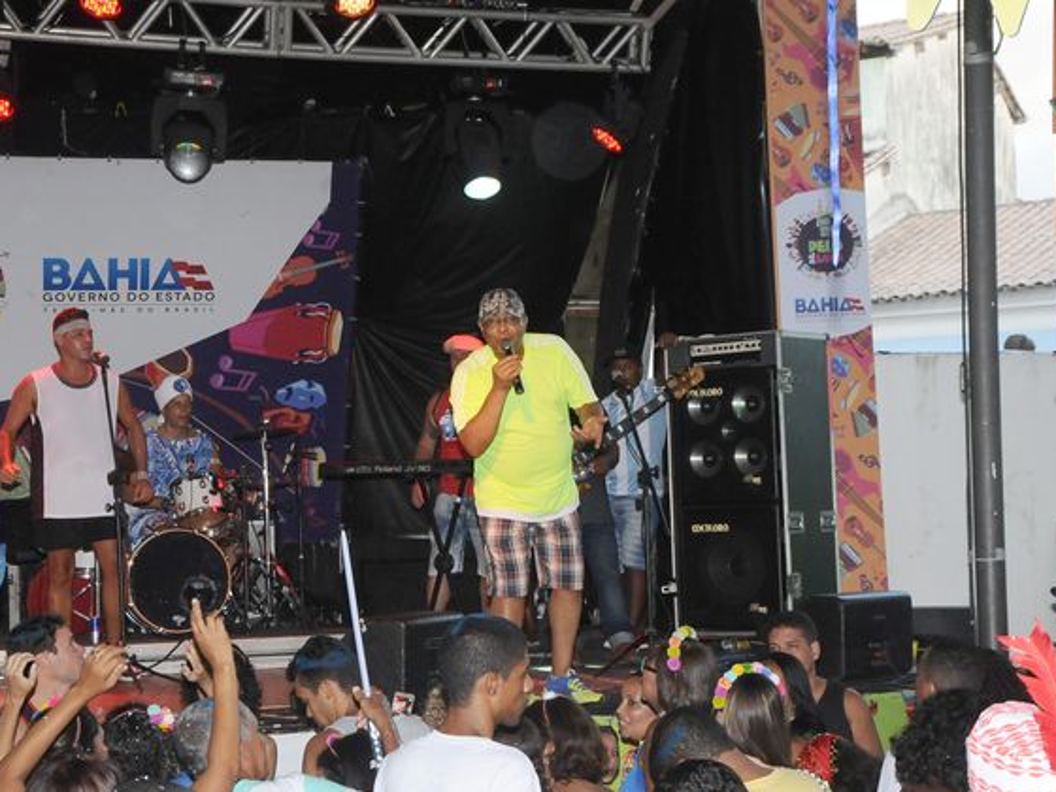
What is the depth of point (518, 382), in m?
9.275
